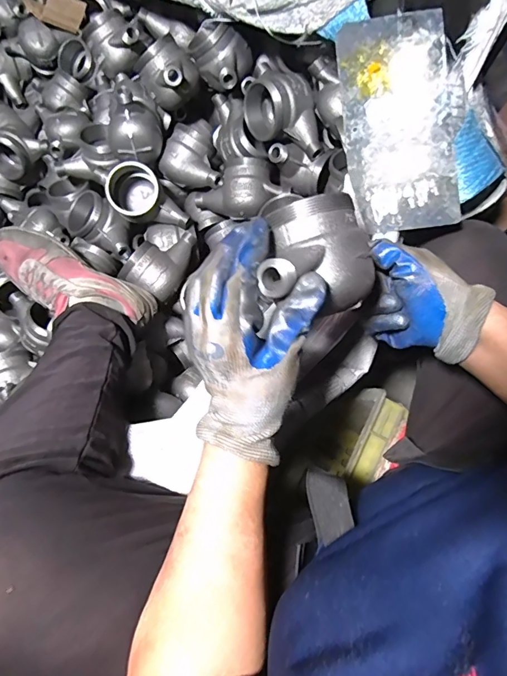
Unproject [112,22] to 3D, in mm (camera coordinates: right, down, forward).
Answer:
(-225, -504, 667)

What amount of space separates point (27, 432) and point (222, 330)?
0.21m

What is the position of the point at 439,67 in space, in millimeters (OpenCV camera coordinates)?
(207, -300, 463)

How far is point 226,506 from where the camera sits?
28.5 centimetres

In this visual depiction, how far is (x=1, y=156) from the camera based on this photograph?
0.80 metres

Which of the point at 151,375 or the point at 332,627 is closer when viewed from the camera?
the point at 332,627

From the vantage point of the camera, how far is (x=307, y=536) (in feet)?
1.18

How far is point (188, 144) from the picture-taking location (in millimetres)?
665

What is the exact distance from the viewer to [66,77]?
83.3 cm

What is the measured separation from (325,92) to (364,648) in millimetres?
626

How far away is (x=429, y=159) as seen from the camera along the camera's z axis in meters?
0.47

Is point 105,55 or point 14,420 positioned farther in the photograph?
point 105,55

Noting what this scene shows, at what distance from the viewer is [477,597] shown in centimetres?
19.1

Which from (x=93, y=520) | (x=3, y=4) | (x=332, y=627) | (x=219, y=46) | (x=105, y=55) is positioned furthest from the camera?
(x=3, y=4)

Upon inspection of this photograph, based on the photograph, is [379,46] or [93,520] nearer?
[93,520]

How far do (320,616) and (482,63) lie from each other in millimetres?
535

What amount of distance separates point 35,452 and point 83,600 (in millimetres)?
121

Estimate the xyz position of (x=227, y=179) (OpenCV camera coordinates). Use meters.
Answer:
(-0.041, -0.248, 0.651)

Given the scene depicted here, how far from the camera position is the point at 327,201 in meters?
0.30

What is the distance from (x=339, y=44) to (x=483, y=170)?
0.22m

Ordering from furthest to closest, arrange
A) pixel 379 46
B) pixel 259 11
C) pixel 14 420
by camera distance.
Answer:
pixel 259 11
pixel 379 46
pixel 14 420

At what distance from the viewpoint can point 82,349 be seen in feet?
1.50

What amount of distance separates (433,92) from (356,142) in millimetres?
101
